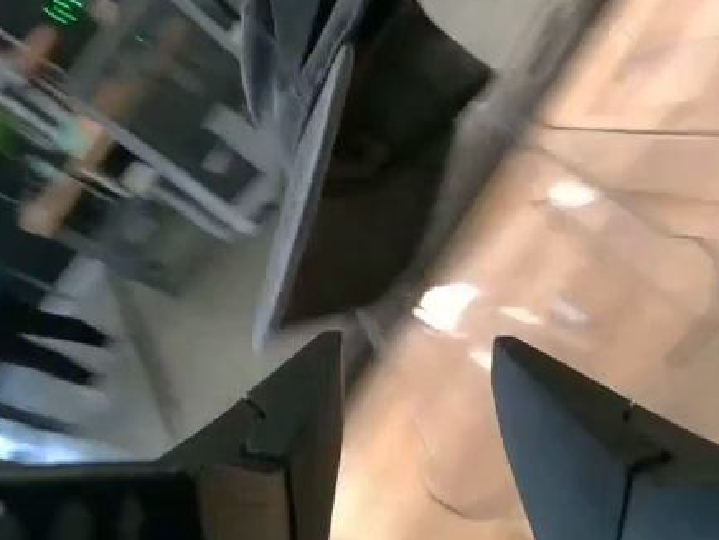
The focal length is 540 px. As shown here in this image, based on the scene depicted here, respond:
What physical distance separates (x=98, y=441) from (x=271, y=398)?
329.5 cm

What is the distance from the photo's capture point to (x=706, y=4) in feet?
1.35

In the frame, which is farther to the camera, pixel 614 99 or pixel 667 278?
pixel 614 99

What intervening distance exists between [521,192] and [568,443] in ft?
1.33

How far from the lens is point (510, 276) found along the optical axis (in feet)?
1.37

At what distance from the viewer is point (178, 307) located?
3030mm

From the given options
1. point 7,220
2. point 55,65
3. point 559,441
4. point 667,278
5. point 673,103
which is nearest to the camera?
point 559,441

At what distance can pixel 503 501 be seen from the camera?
0.34 m

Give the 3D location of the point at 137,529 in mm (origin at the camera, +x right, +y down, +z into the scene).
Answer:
(-15, 18, 37)

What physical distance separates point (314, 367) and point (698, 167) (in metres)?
0.36

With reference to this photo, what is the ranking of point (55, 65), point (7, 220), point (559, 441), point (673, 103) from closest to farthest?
point (559, 441), point (673, 103), point (55, 65), point (7, 220)

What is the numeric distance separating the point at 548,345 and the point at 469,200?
0.17 m

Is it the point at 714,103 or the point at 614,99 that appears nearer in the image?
the point at 714,103

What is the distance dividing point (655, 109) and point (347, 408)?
13.73 inches

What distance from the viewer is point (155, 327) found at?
3.11 meters

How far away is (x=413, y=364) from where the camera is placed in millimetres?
445

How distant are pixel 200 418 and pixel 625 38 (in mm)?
2226

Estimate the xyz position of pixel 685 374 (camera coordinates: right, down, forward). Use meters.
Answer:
(0.187, 0.060, 0.299)

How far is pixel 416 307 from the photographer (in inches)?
18.67

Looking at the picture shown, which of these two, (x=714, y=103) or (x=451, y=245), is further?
(x=451, y=245)

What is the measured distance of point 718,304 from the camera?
30.3 cm

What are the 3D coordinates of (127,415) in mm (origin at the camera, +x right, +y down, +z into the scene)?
(-1213, 761, 2834)

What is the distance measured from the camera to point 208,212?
181.4 centimetres
